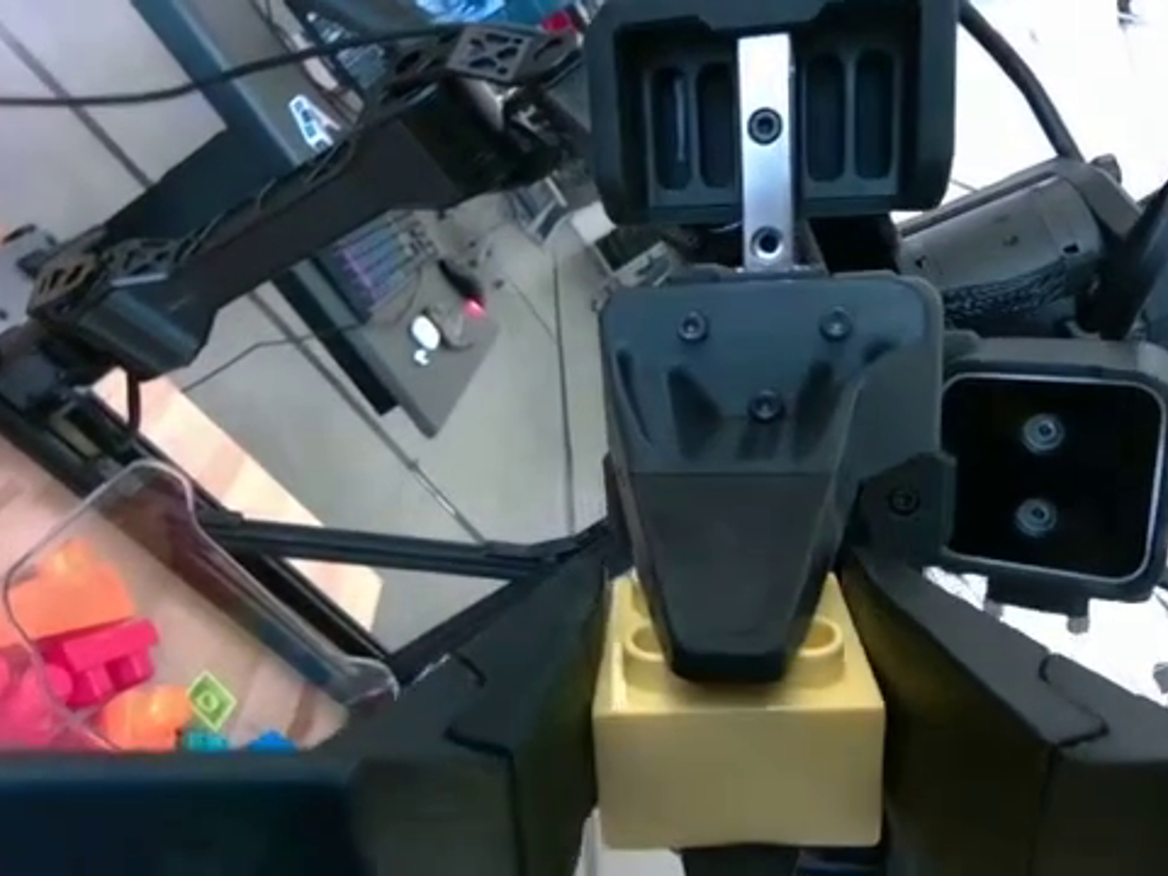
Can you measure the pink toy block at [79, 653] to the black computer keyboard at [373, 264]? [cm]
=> 69.2 cm
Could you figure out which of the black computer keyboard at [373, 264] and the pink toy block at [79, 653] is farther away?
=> The black computer keyboard
